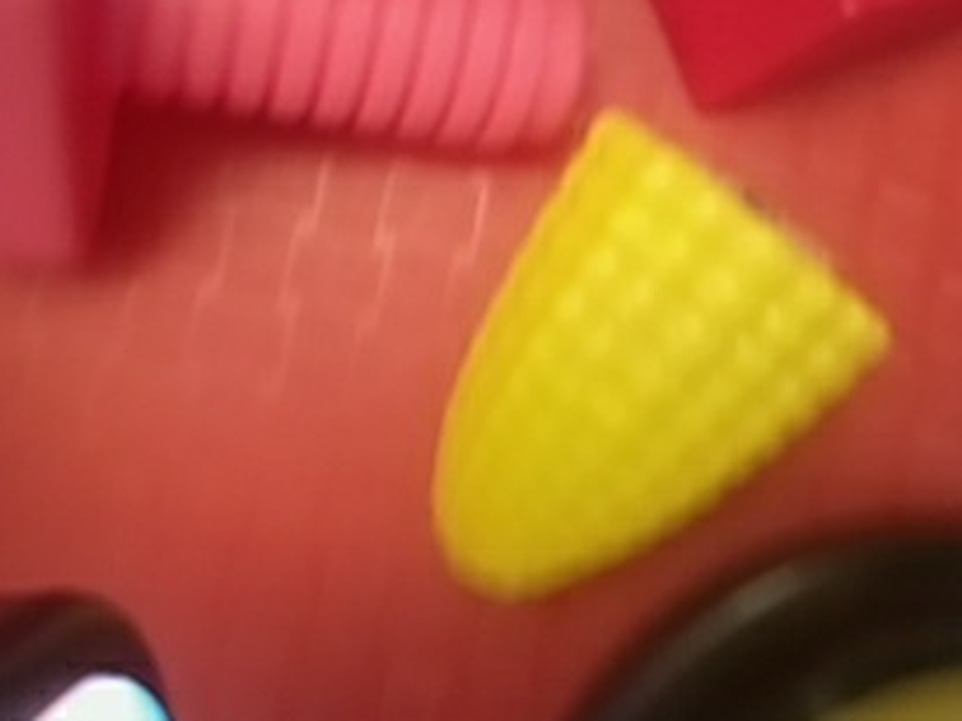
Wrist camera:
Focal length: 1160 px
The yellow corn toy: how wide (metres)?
0.026 metres.
